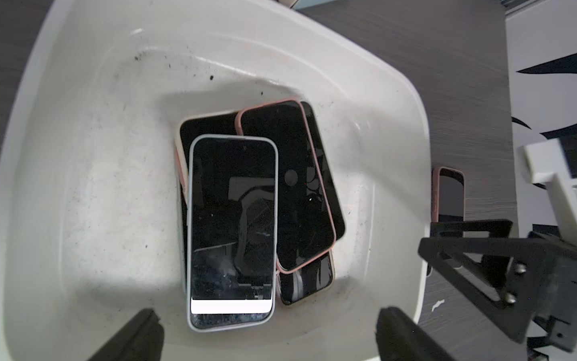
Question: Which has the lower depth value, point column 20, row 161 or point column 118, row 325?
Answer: point column 20, row 161

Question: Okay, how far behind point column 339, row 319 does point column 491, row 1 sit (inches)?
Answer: 12.0 inches

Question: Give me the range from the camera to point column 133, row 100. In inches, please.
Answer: 8.9 inches

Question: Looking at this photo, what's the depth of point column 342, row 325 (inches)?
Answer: 11.5 inches

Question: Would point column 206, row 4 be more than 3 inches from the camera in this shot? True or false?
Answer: true

